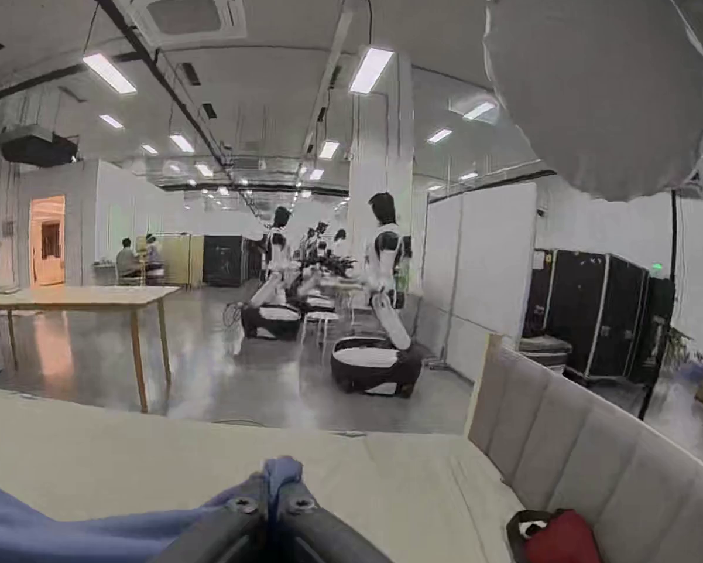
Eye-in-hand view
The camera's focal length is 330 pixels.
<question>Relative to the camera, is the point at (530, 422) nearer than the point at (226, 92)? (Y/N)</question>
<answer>Y.</answer>
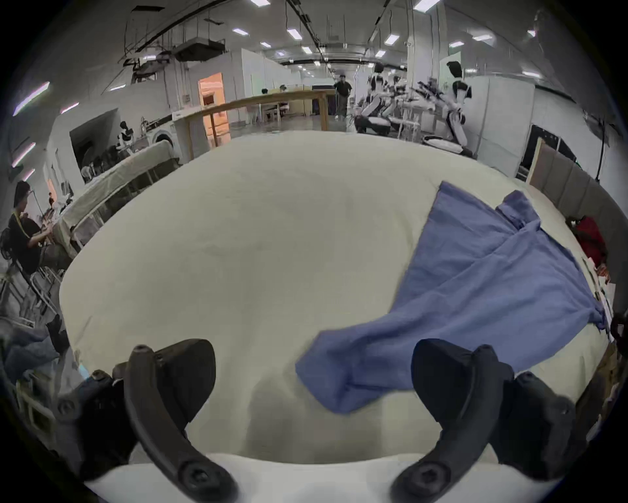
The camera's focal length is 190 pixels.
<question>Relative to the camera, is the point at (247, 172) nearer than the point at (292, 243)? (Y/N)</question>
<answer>N.</answer>
